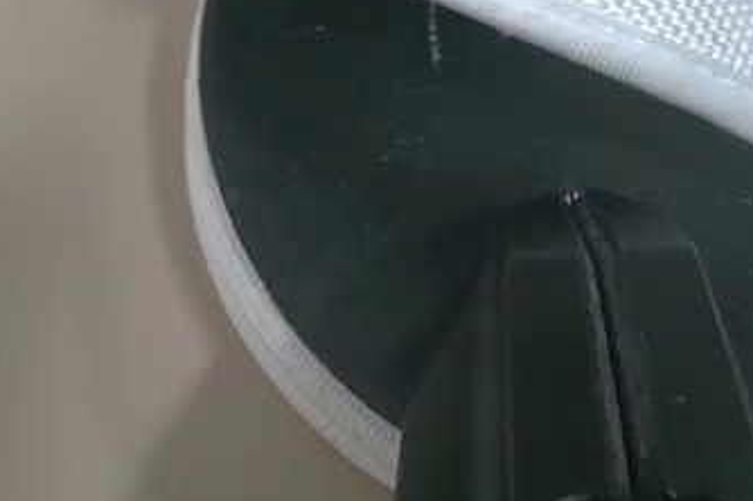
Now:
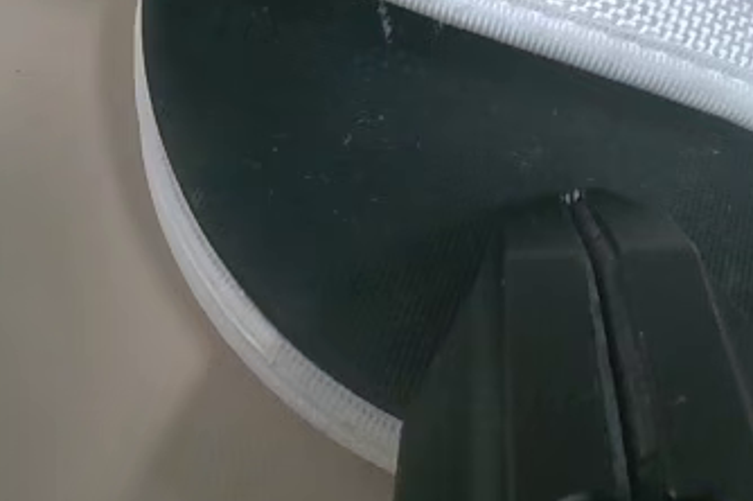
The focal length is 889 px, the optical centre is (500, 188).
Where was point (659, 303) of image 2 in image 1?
on the gripper
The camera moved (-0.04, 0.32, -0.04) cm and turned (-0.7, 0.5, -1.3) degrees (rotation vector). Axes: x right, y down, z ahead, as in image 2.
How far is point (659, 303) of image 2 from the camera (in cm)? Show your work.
Same point in image 1: it moves with the camera, so can't triangulate
Estimated depth: about 6.7 cm
